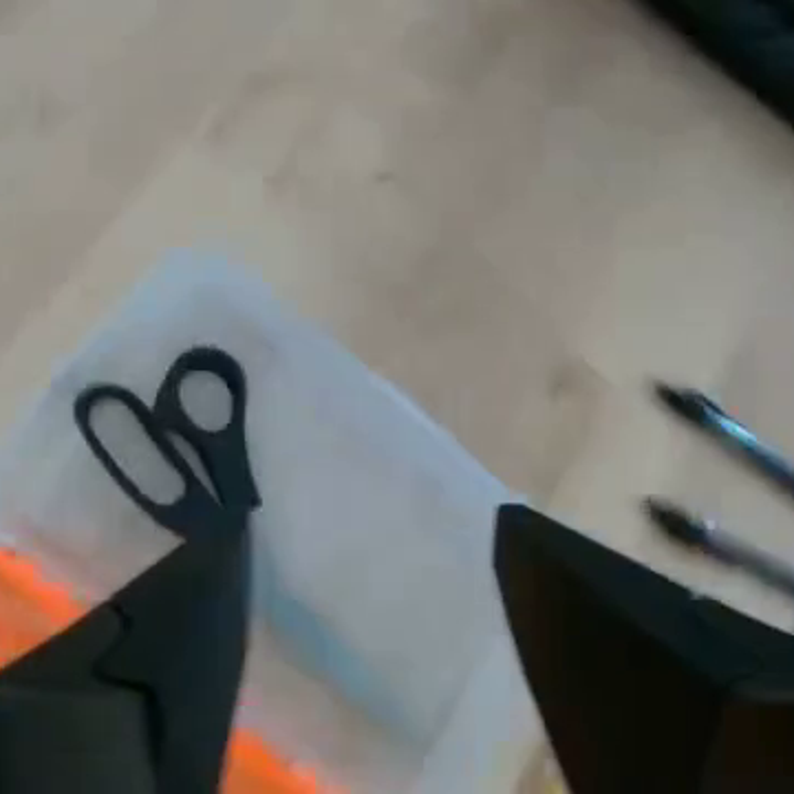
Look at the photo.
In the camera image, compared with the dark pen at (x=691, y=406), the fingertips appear lower.
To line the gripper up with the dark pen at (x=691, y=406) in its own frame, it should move 185 mm to the right and 69 mm down.
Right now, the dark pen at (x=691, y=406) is 312 mm from the gripper tips.
